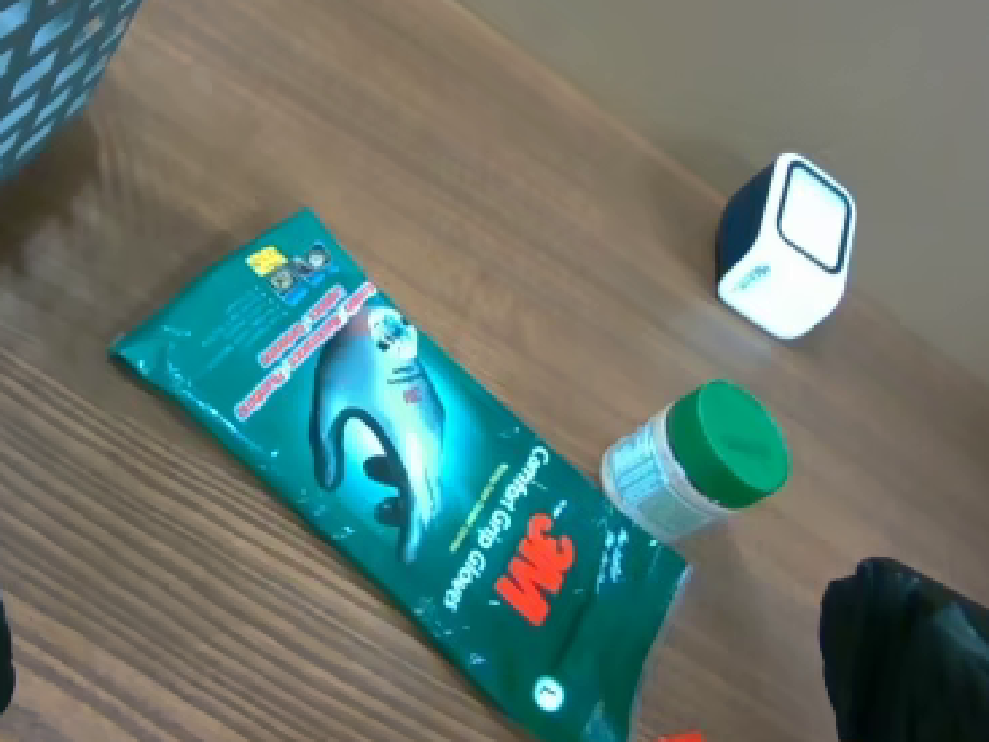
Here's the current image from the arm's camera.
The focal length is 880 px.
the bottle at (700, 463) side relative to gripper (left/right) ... right
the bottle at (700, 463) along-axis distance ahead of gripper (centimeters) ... 29.0
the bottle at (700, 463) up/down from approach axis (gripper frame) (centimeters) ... down by 20.0
